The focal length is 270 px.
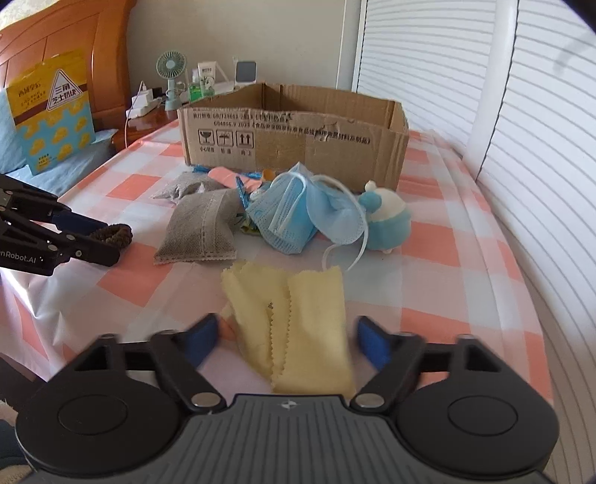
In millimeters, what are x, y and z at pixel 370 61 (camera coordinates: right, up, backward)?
(282, 677, -768)

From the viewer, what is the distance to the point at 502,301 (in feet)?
0.576

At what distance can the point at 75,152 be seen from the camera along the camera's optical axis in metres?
0.589

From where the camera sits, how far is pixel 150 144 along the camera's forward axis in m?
0.383

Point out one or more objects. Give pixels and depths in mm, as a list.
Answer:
- scrunchie (115,232): 202 mm
- box (290,137): 259 mm
- blue-and-white plush toy (387,220): 191 mm
- crumpled yellow cloth (290,316): 141 mm

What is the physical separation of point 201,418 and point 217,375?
0.095m

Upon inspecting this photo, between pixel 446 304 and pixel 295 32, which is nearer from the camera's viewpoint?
pixel 446 304

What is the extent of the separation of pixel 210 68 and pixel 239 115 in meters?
0.595

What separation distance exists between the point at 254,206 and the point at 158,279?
92 millimetres

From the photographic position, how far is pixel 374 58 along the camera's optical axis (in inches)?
28.80

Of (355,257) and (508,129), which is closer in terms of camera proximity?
(355,257)

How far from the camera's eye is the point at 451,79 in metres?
0.424

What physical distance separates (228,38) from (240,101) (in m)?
0.700

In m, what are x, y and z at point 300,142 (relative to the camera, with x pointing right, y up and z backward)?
(0.011, 0.112, -0.260)

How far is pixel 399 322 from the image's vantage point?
167mm

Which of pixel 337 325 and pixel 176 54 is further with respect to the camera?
pixel 176 54

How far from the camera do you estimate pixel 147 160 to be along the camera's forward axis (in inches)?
13.68

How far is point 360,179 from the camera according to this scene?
0.878 ft
